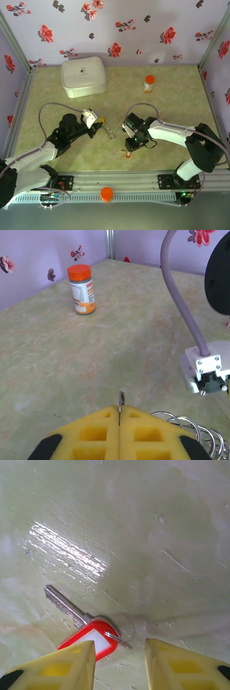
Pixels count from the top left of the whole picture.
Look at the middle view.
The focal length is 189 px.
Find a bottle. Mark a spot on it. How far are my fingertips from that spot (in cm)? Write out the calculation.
Where the fingertips would meet: at (119, 403), depth: about 9.5 cm
Bottle: at (82, 289), depth: about 42.7 cm
Forward = object depth - fingertip depth = 42.7 - 9.5 = 33.2 cm
Right of the fingertips: about -8.1 cm
Down from the fingertips: about -15.6 cm
Straight-line distance = sqrt(forward^2 + right^2 + down^2) = sqrt(33.2^2 + (-8.1)^2 + (-15.6)^2) = 37.6 cm
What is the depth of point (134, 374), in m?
0.325
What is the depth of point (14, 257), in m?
0.521
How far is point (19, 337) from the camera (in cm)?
41.9
